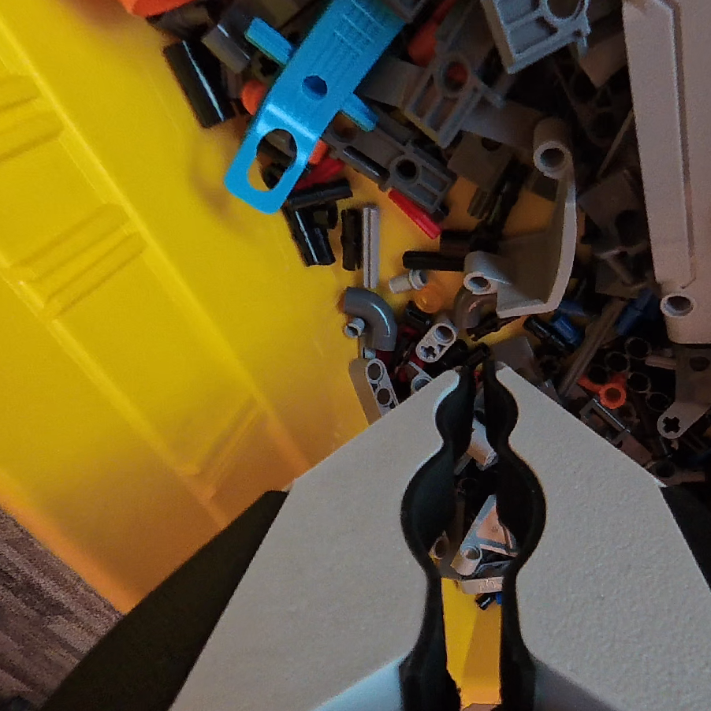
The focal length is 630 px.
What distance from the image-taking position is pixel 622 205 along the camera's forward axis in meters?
0.122

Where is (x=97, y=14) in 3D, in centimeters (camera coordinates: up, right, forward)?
(6.2, -4.5, 13.9)

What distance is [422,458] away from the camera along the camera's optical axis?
0.101 meters

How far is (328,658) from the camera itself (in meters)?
0.070

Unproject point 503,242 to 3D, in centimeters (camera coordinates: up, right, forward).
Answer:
(2.8, 3.9, 16.1)

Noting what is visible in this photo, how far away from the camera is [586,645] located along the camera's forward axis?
0.065 meters

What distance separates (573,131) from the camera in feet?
0.417

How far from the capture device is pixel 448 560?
203 millimetres

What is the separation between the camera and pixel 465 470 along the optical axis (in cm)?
18.5

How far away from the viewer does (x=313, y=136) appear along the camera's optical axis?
0.136 m

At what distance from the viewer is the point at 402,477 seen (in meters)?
0.097
